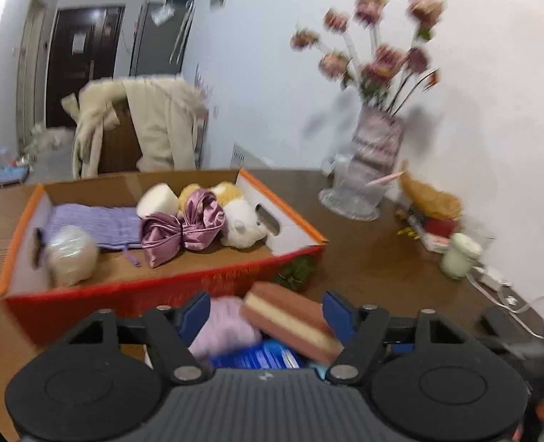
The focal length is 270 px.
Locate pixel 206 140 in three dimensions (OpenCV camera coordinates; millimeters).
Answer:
(-491, -607, 1900)

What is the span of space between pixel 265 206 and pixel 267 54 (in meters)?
1.131

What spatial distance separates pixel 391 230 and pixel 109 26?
4644mm

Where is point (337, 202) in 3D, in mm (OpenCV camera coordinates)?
(144, -41, 571)

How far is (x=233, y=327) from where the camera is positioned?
20.6cm

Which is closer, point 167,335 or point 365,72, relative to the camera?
point 167,335

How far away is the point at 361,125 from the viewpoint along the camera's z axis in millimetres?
650

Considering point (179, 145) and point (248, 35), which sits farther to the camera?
point (248, 35)

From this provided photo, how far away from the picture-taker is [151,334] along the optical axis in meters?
0.075

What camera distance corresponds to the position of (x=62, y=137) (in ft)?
8.527

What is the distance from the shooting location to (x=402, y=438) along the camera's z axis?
0.112 ft

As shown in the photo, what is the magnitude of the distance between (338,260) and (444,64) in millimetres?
607

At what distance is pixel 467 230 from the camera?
39.2cm

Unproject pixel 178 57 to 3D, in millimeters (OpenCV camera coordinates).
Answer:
(-976, -1727, 2304)

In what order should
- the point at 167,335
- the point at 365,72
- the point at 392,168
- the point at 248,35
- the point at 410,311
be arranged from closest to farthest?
the point at 167,335 < the point at 410,311 < the point at 365,72 < the point at 392,168 < the point at 248,35

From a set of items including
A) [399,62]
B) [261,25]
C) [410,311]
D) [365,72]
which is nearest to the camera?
[410,311]

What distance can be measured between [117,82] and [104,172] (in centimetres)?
35.5

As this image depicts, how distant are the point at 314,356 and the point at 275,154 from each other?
1.097m

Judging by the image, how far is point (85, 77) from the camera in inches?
116.32

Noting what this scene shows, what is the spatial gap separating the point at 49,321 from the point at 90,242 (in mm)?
108

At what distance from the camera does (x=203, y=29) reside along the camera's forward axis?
1.848 m

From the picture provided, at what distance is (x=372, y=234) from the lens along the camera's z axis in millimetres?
496

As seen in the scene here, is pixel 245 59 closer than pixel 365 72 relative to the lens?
No
